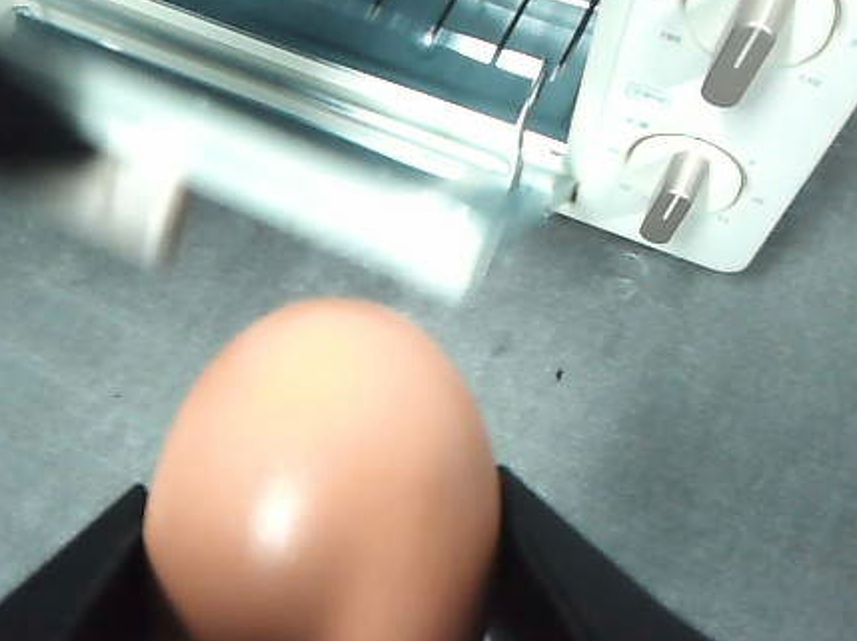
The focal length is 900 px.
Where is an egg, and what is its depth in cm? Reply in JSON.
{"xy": [324, 510], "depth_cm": 8.7}
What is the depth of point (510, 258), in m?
0.376
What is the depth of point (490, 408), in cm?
34.9
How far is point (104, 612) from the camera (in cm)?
9.2
